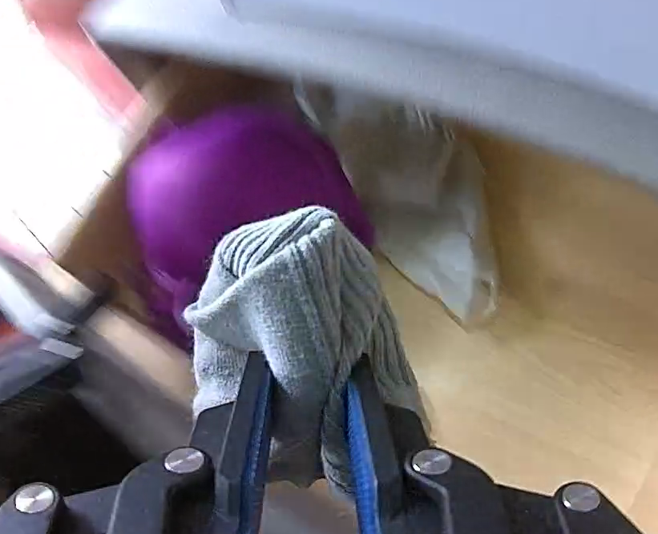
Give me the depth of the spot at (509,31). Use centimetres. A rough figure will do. Roughly 14 centimetres.
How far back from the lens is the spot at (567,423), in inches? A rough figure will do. Roughly 10 inches.
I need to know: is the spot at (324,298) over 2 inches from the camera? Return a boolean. True
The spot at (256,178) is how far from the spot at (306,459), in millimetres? Roughly 198 millimetres.
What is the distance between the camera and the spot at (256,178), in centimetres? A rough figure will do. Roughly 28 centimetres.
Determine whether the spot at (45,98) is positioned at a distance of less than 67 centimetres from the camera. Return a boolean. False
